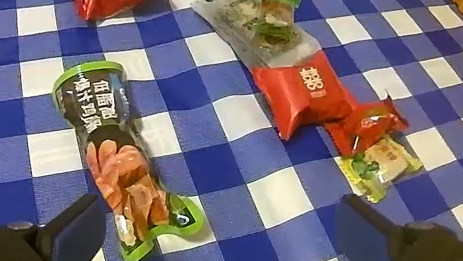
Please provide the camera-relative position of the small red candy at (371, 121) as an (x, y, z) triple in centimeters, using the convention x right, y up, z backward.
(8.6, -2.1, -26.2)
